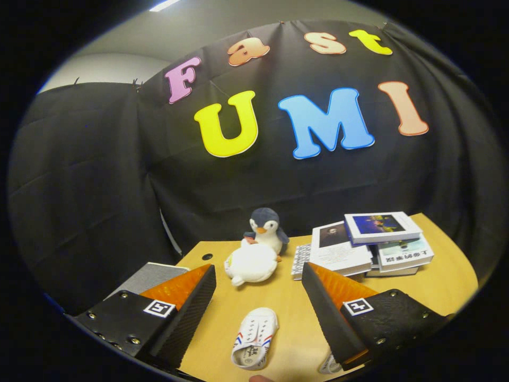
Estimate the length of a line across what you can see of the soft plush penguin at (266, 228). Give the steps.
Real size ≈ 13.5 cm
Edge pixels: (250, 224), (286, 235)
Size in the image = sqrt((286 - 250)^2 + (235 - 224)^2) = 38 px
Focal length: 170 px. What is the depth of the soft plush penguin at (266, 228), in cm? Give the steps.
Distance = focal length * real size / size in the image = 170 * 13.5 / 38 = 60.4 cm
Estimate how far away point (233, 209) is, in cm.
86.5
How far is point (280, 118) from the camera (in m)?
0.641
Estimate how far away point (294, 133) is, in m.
0.645
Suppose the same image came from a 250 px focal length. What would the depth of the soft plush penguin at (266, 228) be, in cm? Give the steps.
Distance = focal length * real size / size in the image = 250 * 13.5 / 38 = 88.8 cm
